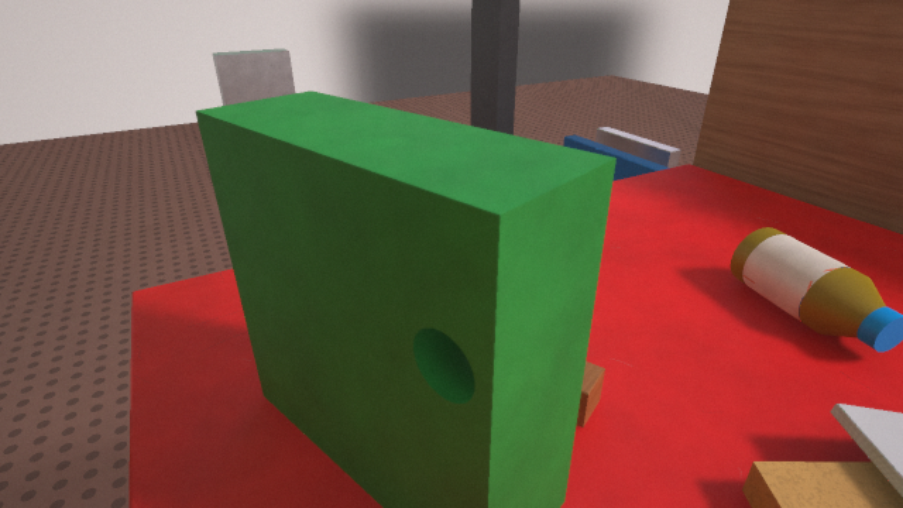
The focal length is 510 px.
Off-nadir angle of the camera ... 62 deg
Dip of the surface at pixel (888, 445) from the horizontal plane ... 10 deg
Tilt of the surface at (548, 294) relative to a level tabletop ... 90 deg
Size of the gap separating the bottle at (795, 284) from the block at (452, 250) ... 10.0 in
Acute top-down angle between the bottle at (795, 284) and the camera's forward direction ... 15 deg
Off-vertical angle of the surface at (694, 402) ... 90 deg
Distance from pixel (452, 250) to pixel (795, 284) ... 14.3 in
